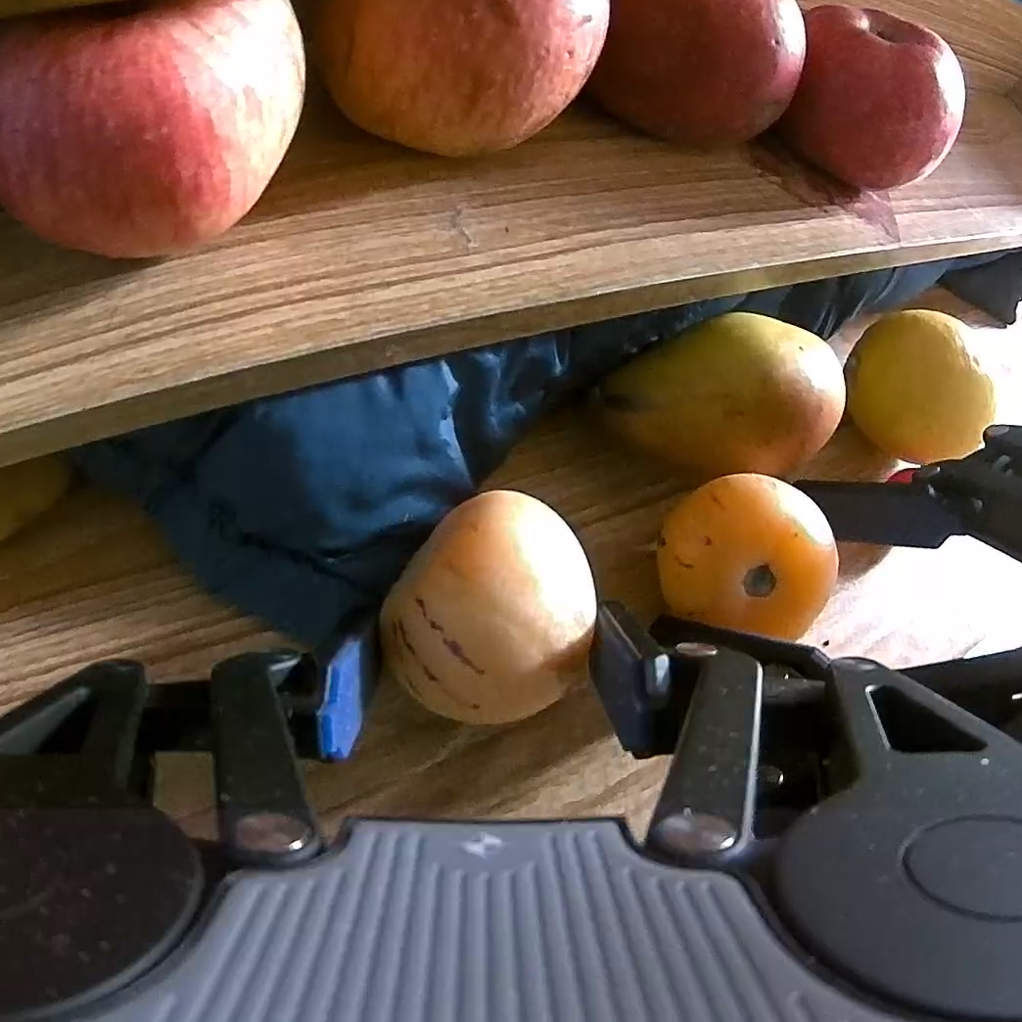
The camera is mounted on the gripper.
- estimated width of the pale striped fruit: 4 centimeters
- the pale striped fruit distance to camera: 12 centimeters
